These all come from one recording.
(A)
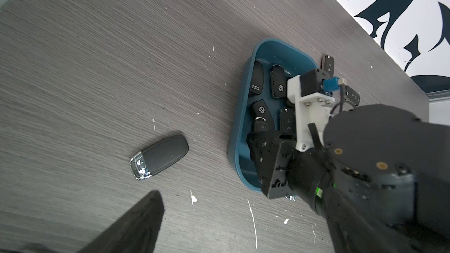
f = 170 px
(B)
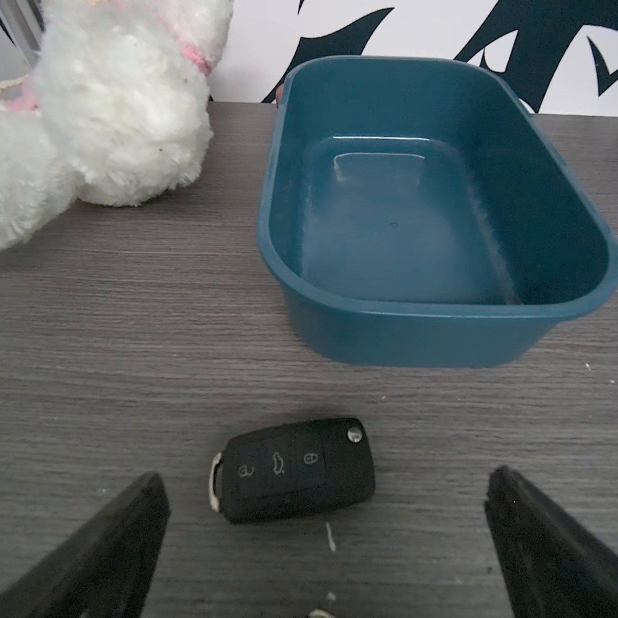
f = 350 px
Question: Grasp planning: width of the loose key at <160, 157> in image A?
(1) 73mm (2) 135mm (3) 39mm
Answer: 3

